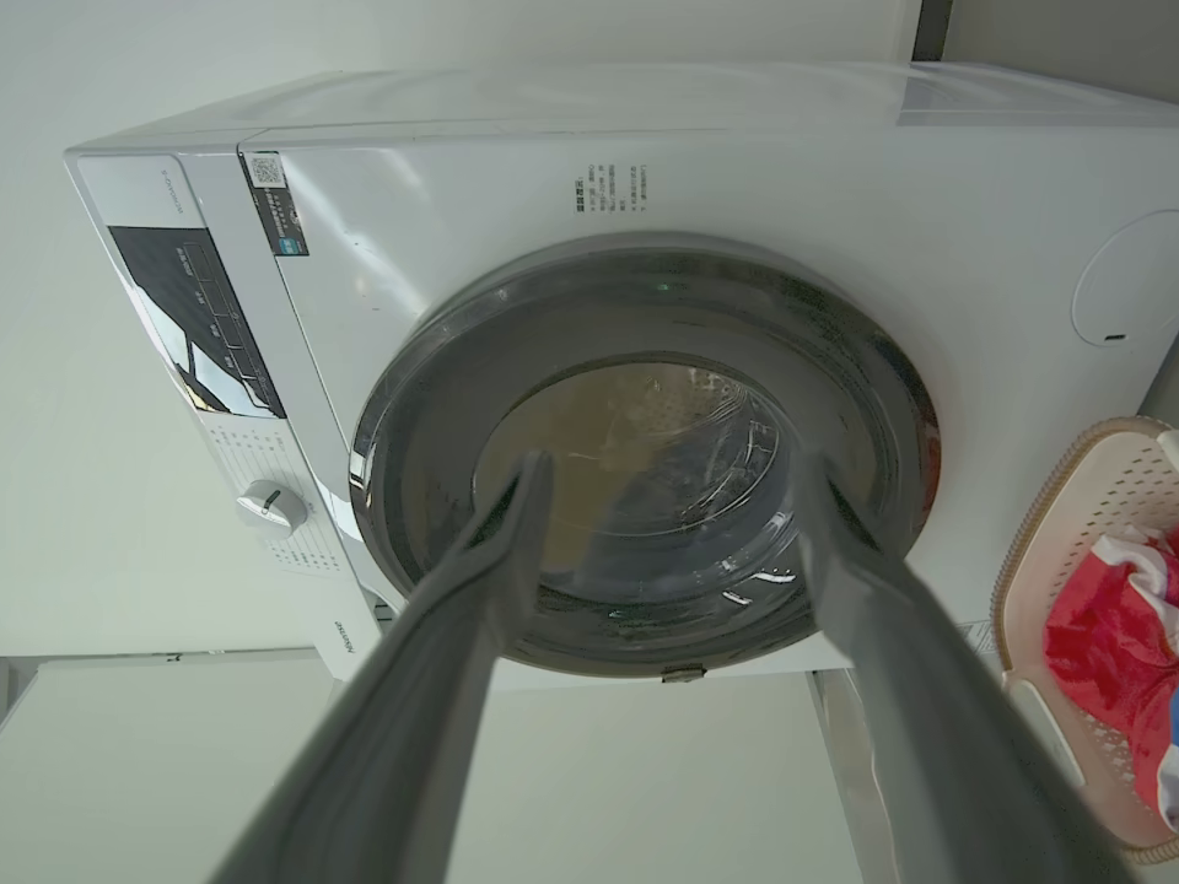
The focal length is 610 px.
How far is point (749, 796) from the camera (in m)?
1.288
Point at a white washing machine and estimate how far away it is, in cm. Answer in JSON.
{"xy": [674, 271], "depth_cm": 37.7}
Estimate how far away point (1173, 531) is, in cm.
50.9
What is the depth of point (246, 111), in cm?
47.4
